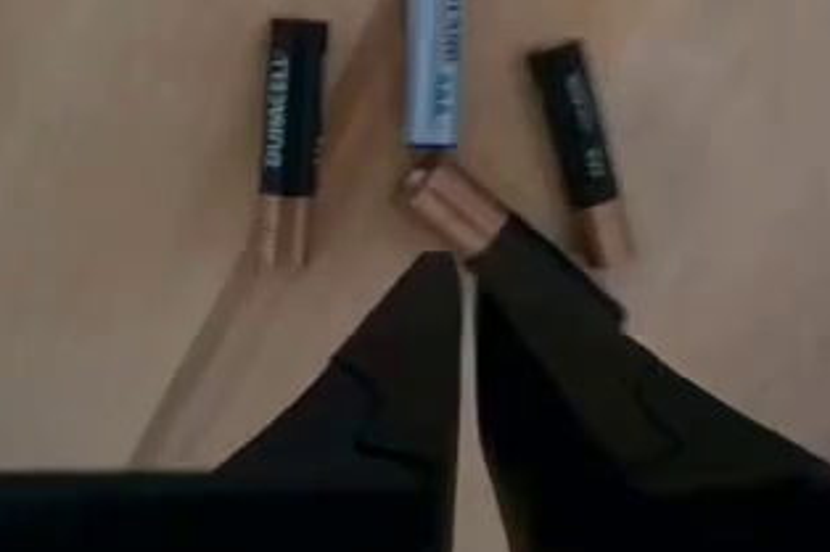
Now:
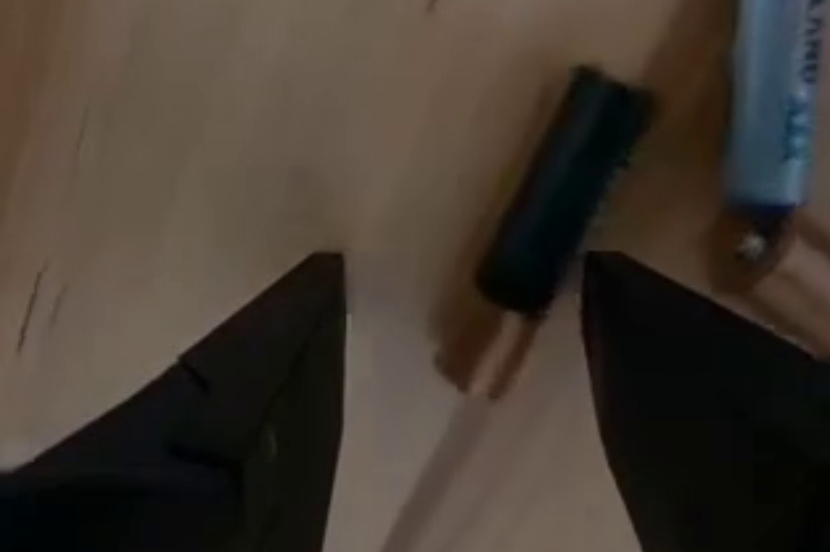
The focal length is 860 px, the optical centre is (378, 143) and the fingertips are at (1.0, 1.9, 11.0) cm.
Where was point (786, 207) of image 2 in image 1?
[439, 147]
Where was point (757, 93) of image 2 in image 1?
[417, 68]
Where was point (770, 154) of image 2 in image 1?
[428, 111]
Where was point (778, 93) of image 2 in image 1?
[430, 68]
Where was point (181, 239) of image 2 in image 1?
[9, 153]
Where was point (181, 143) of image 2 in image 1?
[16, 80]
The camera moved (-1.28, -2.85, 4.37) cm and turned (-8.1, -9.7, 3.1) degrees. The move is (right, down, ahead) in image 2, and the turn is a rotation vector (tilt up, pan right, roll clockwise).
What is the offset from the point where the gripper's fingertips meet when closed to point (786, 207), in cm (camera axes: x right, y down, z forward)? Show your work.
Same point in image 1: (439, 147)
Lens distortion: small
With the camera's turn undone = (439, 147) rotated by (8.1, 9.7, -3.1) degrees = (587, 15)
Shift in x = 587 - 786 = -199 px
Pixels from centre = 587 - 378 = 209 px
Depth = (focal length * move right - pixels from centre * move ahead) / shift = (860 * (-1.28) - 209 * 4.37) / (-199) = (-1100.8 - 913.33) / (-199) = -2014.13 / (-199) = 10.1 cm
Right of the camera = (x - centre x) * depth / focal length = (786 - 378) * 10.1 / 860 = 4.8 cm
Down from the camera = (y - centre y) * depth / focal length = (207 - 143) * 10.1 / 860 = 0.8 cm
Offset = (right, down, depth) - fingertips = (4.8, 0.8, 10.1) - (1.0, 1.9, 11.0) = (3.8, -1.1, -0.9) cm
Between the fingers? maybe
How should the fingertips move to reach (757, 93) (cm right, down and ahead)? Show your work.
Same point in image 1: (417, 68)
Lens distortion: small
With the camera's turn undone = (417, 68) rotated by (8.1, 9.7, -3.1) degrees = (561, -66)
Shift in x = 561 - 757 = -196 px
Pixels from centre = 561 - 378 = 183 px
Depth = (focal length * move right - pixels from centre * move ahead) / shift = (860 * (-1.28) - 183 * 4.37) / (-196) = (-1100.8 - 799.71) / (-196) = -1900.51 / (-196) = 9.7 cm
Right of the camera = (x - centre x) * depth / focal length = (757 - 378) * 9.7 / 860 = 4.3 cm
Down from the camera = (y - centre y) * depth / focal length = (93 - 143) * 9.7 / 860 = -0.6 cm
Offset = (right, down, depth) - fingertips = (4.3, -0.6, 9.7) - (1.0, 1.9, 11.0) = (3.3, -2.5, -1.3) cm
Between the fingers? no
